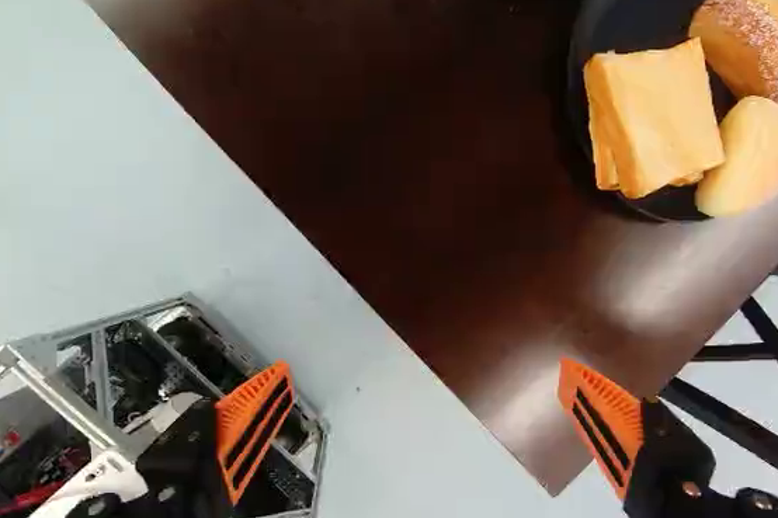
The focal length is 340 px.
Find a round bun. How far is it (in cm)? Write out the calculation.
Pixel: (760, 139)
Opposite edges: (733, 213), (774, 102)
Span in the image = √((774 - 733)² + (213 - 102)²) = 118 px
Physical span ≈ 10.3 cm
Distance from the camera = focal length × physical span / span in the image = 340 × 10.3 / 118 = 29.7 cm
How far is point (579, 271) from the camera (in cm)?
32.2
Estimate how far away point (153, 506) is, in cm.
9.8
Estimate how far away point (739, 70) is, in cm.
30.4
